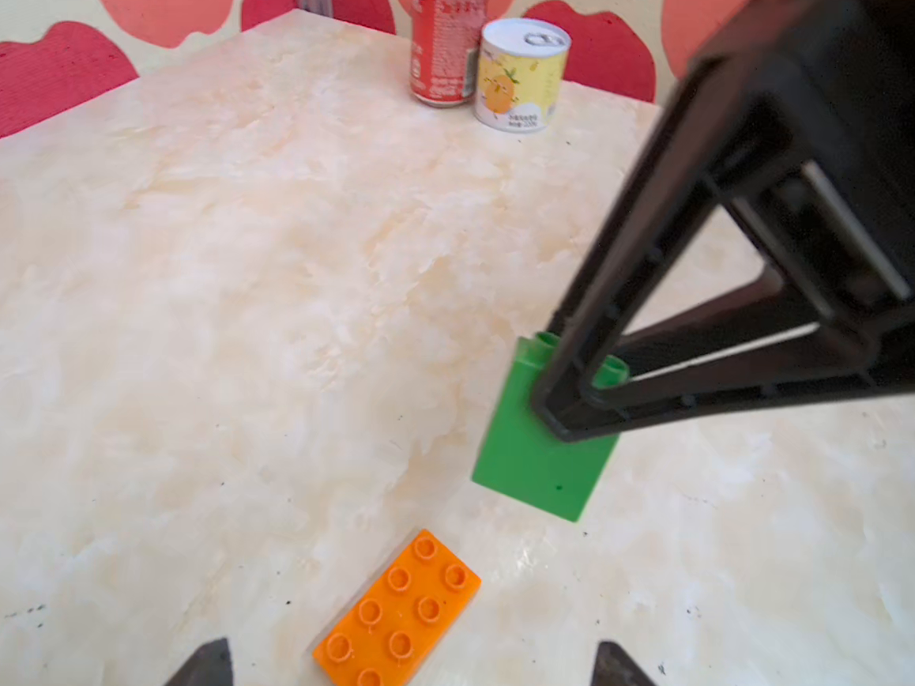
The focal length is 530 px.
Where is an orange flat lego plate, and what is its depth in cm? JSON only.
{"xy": [397, 627], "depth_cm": 20.2}
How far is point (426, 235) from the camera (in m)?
0.376
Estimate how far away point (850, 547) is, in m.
0.236
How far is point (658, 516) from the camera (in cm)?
24.4
